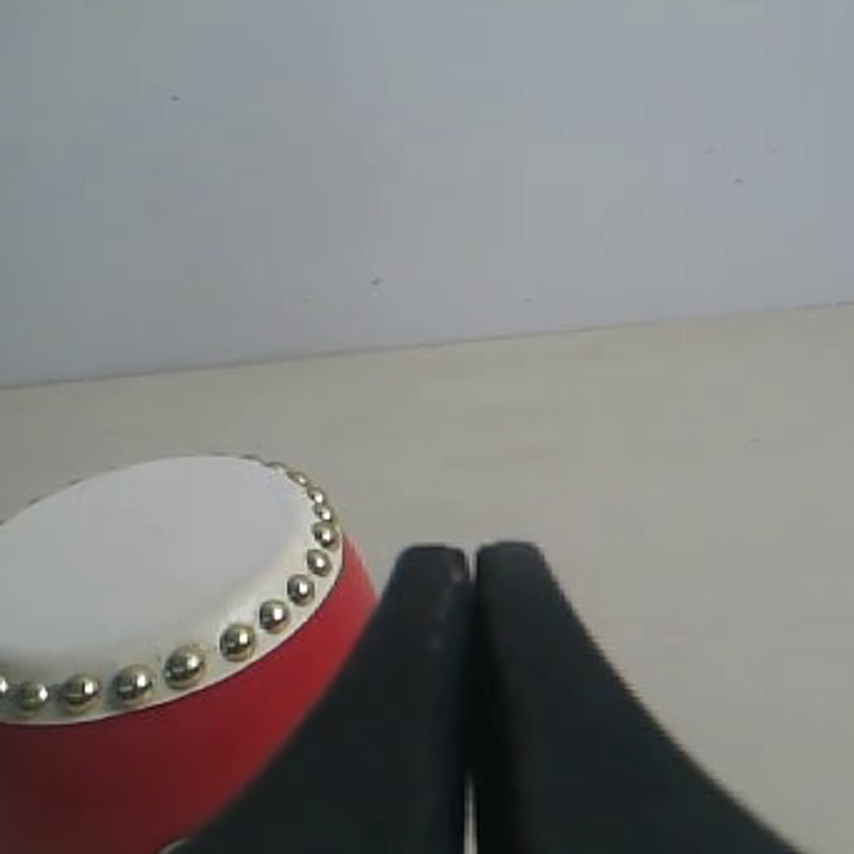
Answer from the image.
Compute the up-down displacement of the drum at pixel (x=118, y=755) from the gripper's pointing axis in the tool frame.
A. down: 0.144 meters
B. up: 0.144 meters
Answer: A
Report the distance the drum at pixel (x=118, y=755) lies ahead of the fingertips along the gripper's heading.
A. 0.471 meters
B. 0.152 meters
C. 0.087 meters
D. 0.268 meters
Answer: B
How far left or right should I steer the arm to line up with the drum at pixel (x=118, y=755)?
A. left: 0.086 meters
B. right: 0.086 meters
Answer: A
